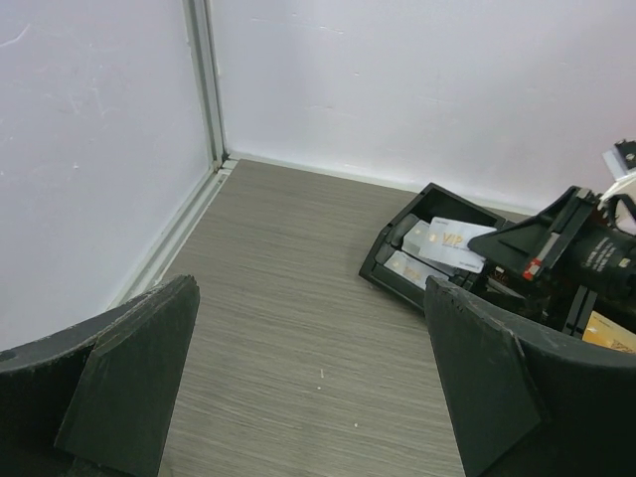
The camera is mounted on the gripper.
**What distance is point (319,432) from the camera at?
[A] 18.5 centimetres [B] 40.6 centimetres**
[B] 40.6 centimetres

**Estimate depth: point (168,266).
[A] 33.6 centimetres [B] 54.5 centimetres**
[B] 54.5 centimetres

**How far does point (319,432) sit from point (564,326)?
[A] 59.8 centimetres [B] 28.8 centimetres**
[B] 28.8 centimetres

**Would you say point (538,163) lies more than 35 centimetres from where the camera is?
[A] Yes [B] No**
[A] Yes

